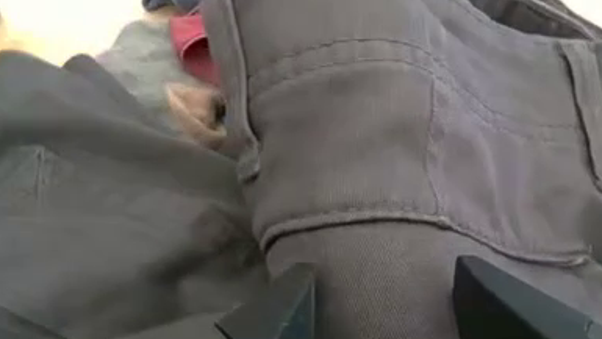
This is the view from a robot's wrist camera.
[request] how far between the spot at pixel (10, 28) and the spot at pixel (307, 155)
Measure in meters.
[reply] 0.266 meters
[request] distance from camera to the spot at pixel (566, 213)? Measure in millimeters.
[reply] 167 millimeters
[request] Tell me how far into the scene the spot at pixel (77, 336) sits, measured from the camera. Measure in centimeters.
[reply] 15.5 centimeters
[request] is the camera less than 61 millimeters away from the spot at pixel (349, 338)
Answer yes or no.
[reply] no
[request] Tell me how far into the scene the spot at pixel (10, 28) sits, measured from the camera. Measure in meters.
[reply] 0.316 meters
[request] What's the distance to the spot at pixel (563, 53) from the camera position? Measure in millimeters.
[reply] 198 millimeters
